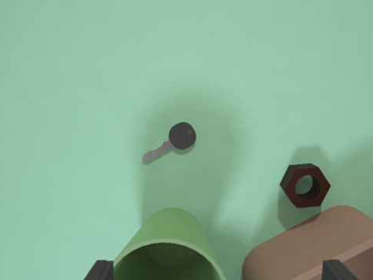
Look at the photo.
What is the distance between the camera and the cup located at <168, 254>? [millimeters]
Close to 332 millimeters.
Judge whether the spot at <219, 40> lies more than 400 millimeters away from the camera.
No
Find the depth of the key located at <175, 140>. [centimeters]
The depth is 31.8 centimeters.
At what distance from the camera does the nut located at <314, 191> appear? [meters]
That's 0.315 meters.
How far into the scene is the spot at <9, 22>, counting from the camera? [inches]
I'd estimate 12.2 inches.
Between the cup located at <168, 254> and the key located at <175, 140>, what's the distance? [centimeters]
Straight line: 11.8 centimeters.
